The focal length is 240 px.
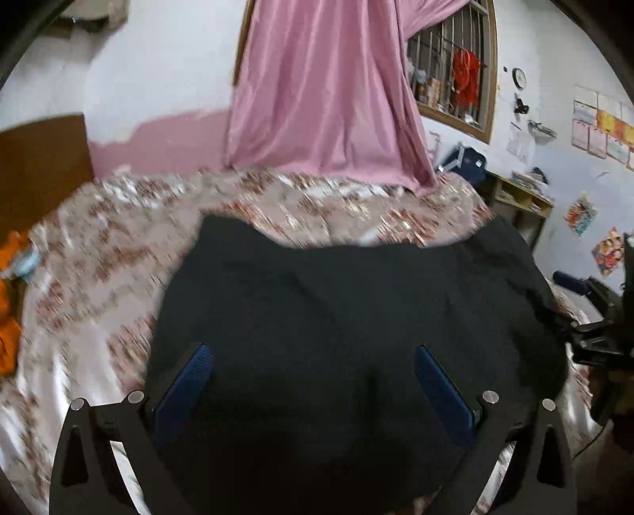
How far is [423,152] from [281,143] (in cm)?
72.8

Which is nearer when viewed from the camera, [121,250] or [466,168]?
[121,250]

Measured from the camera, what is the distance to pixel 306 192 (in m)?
0.940

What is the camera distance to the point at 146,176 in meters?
0.835

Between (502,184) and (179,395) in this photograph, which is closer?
(179,395)

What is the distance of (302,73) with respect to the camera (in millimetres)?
827

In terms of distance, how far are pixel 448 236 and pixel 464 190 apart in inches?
31.77

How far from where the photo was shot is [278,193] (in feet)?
2.517

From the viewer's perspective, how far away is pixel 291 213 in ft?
2.060

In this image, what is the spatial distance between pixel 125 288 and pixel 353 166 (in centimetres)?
117.1

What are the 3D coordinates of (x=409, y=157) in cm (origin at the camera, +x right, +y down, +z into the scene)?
(53.2, -65.0, 116.1)

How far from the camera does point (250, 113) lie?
888 millimetres

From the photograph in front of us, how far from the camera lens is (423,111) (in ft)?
3.745

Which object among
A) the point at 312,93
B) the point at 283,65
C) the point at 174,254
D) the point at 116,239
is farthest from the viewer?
the point at 312,93

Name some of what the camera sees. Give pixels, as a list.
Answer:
- floral pink-and-cream satin bedspread [99, 277]

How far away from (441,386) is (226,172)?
103.6 cm

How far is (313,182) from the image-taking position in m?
0.961

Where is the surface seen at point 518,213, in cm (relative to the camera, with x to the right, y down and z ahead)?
(204.1, -60.7, 171.7)
